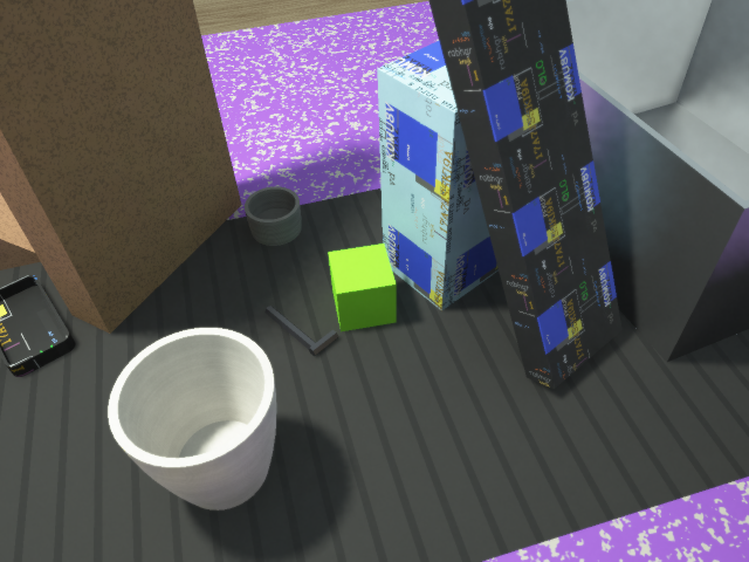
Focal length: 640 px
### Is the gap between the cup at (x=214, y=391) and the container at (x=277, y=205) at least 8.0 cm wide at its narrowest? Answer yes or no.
Yes

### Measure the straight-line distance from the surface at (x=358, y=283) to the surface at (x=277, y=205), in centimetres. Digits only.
11.2

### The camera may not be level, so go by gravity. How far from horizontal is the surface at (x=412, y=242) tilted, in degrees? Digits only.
90

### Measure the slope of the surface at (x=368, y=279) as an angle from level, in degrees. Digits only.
0

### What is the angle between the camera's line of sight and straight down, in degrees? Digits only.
43

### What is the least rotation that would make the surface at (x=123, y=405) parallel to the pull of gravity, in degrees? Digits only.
5

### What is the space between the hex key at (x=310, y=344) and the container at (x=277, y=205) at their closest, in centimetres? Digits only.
5.3

